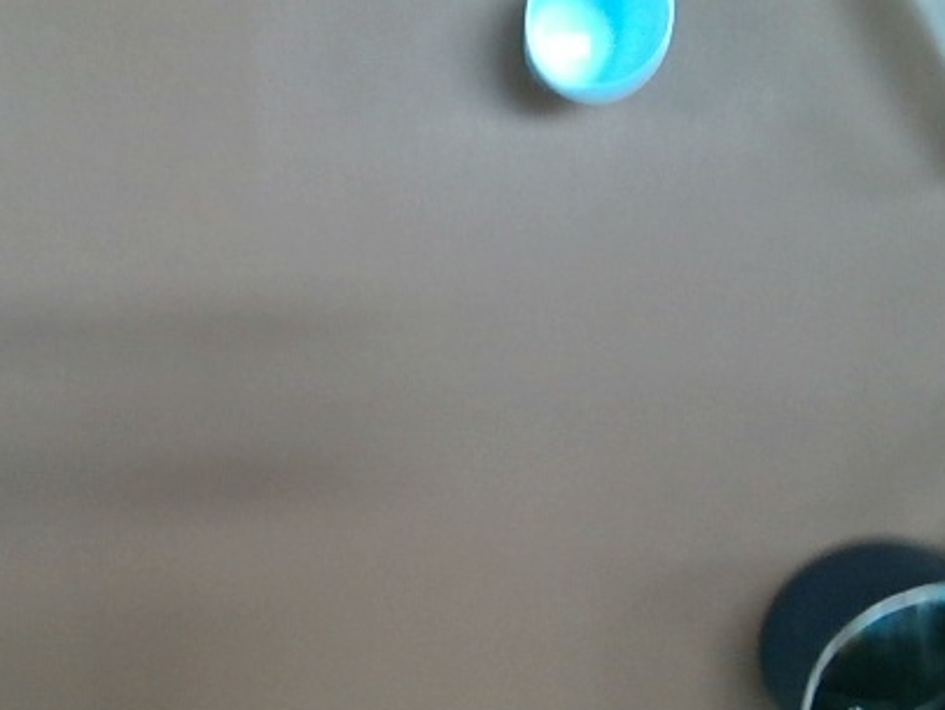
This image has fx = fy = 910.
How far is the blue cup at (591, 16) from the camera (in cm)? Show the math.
Actual size ≈ 8.6 cm
Edges: (526, 16), (673, 16)
Apparent size = 673 - 526 = 147 px
Depth = focal length * actual size / apparent size = 910 * 8.6 / 147 = 53.2 cm
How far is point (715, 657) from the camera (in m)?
0.645
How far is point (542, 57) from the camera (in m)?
0.520
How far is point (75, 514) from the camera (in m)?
0.632
